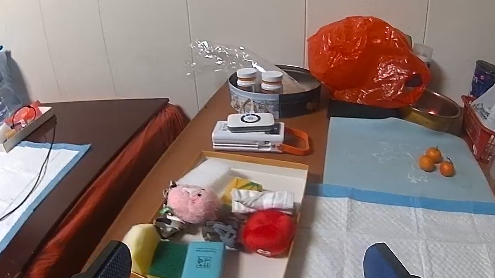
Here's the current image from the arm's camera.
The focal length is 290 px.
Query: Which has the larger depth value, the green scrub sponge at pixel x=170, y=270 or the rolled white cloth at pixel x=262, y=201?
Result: the rolled white cloth
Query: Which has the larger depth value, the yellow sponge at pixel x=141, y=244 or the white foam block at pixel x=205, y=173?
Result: the white foam block
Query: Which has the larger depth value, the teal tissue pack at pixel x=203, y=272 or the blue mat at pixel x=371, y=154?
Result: the blue mat
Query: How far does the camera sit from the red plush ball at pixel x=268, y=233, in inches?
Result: ~14.2 in
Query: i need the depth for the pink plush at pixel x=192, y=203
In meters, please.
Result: ~0.386 m
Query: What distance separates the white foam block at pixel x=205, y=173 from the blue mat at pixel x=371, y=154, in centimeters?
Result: ~35.6 cm
